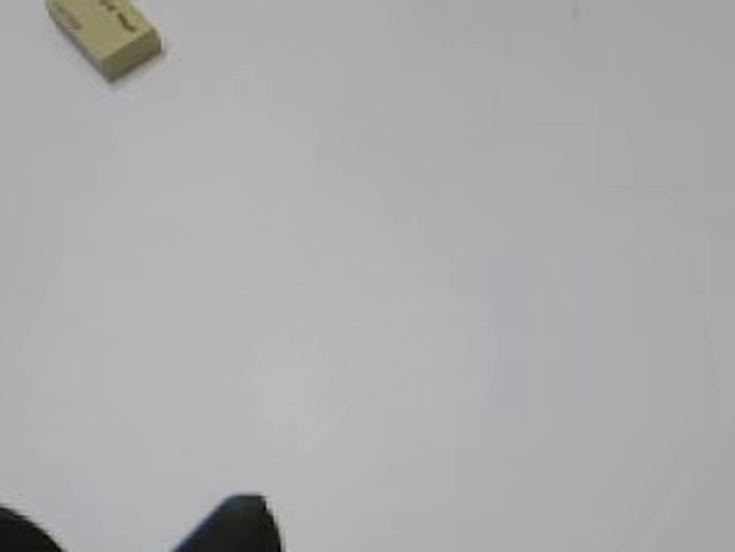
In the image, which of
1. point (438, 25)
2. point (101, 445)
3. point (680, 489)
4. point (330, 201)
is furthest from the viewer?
point (438, 25)

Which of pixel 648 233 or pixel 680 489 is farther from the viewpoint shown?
pixel 648 233

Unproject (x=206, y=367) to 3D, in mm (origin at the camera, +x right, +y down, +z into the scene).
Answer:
(-45, 26, 351)

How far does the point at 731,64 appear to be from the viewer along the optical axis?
0.384 meters

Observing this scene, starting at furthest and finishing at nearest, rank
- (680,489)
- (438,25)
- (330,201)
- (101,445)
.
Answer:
1. (438,25)
2. (330,201)
3. (101,445)
4. (680,489)

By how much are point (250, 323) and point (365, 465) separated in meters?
0.056

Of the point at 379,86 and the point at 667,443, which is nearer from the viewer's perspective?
the point at 667,443

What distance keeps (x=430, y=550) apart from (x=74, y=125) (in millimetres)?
177

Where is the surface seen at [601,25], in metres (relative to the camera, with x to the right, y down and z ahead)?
(0.078, -0.083, 0.396)

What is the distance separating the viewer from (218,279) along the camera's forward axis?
14.32 inches

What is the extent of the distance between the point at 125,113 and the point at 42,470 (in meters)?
0.117

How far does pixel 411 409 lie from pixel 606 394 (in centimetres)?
5.6

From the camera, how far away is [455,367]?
1.127ft

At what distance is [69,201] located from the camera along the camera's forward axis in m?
0.381

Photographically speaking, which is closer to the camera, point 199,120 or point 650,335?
point 650,335

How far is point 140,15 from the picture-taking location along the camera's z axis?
15.70 inches

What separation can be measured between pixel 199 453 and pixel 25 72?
144mm

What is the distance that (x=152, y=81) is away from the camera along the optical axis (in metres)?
0.399

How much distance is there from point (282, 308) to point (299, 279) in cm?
1.0

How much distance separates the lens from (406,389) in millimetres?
342

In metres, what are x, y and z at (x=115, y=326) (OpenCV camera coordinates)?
(-0.072, 0.015, 0.360)

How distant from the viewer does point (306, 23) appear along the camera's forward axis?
1.329 ft

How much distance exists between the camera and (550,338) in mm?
345
